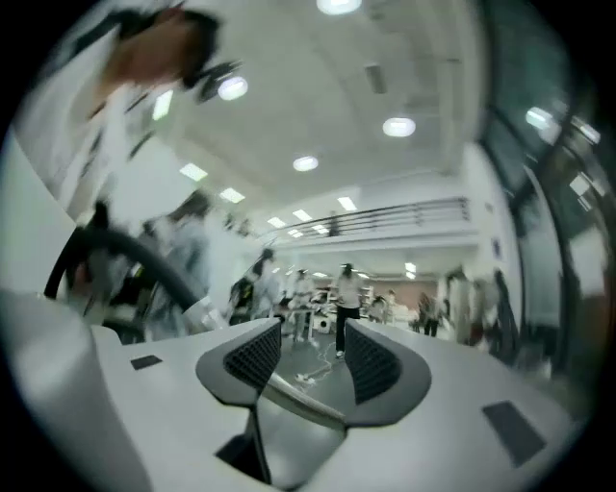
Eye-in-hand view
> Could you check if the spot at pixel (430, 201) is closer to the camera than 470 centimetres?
yep
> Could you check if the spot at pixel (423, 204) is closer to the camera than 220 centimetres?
nope
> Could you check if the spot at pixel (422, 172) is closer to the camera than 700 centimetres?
yep
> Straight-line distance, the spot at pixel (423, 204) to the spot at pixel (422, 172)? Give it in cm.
Around 125.1 centimetres, point to point.
